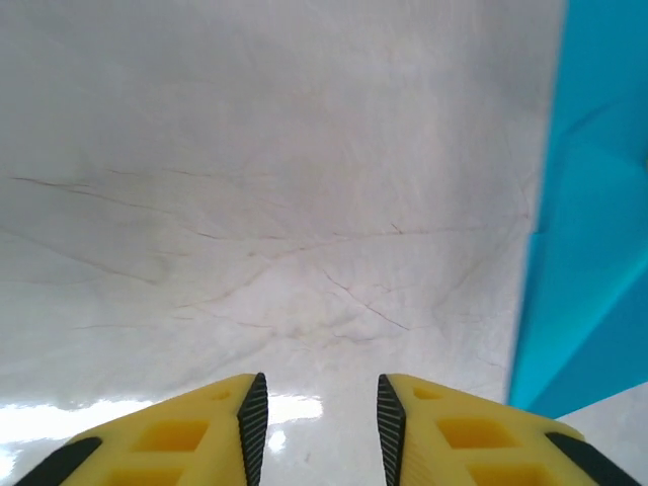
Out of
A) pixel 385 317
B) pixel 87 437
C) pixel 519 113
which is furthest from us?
pixel 519 113

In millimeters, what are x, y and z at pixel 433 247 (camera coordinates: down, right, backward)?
(2, 61, -208)

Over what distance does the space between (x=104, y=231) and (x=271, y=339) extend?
0.08 m

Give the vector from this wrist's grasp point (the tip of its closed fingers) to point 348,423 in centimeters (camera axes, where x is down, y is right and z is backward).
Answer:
(5.3, 1.4, -10.1)

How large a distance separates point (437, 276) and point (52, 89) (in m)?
0.18

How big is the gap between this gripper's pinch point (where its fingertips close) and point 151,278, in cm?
8.5

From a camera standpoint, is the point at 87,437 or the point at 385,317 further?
the point at 385,317

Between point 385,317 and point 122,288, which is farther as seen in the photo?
point 385,317

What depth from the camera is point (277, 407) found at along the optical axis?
17.5 centimetres

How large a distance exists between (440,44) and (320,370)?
17.0 centimetres

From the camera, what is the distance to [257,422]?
3.26 inches

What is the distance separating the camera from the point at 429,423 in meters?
0.07

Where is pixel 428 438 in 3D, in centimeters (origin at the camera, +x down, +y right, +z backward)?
(3.1, 1.7, -6.2)

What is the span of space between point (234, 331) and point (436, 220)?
117 mm

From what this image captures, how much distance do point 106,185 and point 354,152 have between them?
10.2 centimetres

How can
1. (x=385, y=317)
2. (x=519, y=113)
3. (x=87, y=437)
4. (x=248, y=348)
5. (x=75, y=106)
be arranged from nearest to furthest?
(x=87, y=437), (x=75, y=106), (x=248, y=348), (x=385, y=317), (x=519, y=113)

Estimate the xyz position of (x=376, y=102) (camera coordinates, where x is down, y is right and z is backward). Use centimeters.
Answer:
(-6.5, 2.7, -18.3)

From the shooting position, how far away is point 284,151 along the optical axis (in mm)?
165

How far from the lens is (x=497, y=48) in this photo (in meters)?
0.22

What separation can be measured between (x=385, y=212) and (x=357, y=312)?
0.05 metres

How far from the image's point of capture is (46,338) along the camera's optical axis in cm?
13.3

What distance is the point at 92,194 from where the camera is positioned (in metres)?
0.14

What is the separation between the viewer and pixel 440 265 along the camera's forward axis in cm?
21.2

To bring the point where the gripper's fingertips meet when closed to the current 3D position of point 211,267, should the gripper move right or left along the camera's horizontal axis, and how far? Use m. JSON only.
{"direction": "left", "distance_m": 0.043}

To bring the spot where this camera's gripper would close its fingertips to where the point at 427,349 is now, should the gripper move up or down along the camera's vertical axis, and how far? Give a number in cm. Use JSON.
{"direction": "down", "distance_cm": 2.2}

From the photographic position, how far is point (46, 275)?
13.1 centimetres

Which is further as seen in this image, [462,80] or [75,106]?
[462,80]
